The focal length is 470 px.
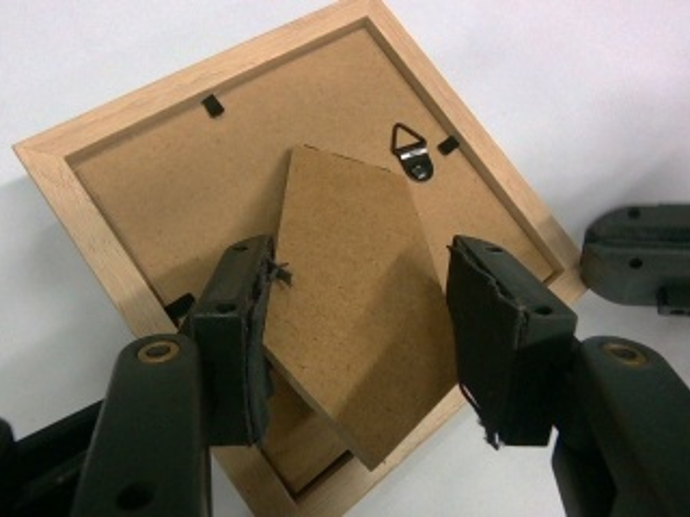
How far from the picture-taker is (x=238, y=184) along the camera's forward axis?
5.14 inches

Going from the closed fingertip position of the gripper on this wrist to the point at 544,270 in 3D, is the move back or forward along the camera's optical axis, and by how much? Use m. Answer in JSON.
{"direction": "forward", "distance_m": 0.033}

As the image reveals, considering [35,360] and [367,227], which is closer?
[367,227]

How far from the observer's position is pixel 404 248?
10.4cm

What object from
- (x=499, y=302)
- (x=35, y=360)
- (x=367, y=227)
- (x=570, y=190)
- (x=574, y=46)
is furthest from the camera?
(x=574, y=46)

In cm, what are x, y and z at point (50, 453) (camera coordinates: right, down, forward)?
(-3.9, 2.6, 6.0)

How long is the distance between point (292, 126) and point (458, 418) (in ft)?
0.349

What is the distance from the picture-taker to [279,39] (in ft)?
0.477

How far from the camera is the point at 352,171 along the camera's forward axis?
0.408 feet

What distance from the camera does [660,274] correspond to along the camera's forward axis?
125 mm

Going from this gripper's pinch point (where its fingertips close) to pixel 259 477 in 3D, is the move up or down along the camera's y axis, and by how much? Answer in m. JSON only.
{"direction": "down", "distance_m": 0.043}

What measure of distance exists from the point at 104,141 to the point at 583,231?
0.568 ft

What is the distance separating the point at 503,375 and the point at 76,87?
6.50 inches

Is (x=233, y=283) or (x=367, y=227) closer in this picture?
(x=233, y=283)

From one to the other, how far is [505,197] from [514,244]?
0.050 ft

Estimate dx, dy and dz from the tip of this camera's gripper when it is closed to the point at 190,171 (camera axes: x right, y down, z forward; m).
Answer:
(-0.046, -0.032, 0.014)

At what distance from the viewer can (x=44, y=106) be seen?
15.3 cm

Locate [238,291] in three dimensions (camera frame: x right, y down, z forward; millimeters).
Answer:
(-17, 5, 74)

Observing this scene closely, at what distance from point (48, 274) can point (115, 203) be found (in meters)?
0.039

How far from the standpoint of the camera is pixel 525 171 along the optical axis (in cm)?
19.2

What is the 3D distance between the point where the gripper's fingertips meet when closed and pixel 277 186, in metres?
0.037

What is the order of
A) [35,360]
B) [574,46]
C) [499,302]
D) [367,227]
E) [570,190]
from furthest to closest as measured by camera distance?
[574,46] → [570,190] → [35,360] → [367,227] → [499,302]

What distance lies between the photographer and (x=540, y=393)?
7.2 centimetres

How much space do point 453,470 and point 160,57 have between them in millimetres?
176

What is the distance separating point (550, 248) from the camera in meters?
0.145

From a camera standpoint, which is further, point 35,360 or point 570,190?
point 570,190

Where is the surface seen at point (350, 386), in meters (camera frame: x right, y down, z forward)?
(0.001, 0.022, 0.079)
